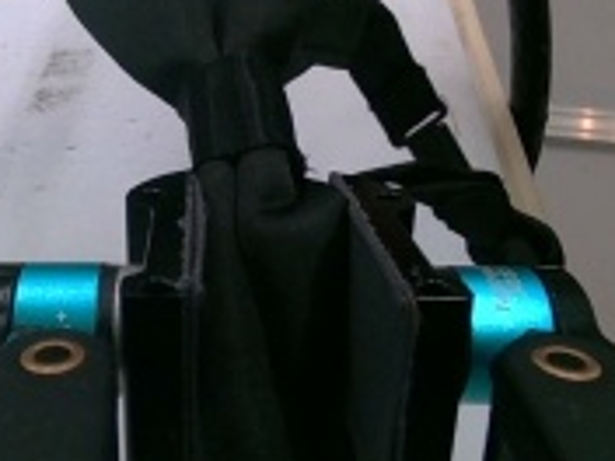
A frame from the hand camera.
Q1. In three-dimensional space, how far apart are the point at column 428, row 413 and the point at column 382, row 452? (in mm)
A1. 8 mm

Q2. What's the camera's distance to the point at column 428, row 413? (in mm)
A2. 78 mm

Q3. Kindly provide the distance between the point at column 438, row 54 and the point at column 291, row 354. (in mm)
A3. 352 mm

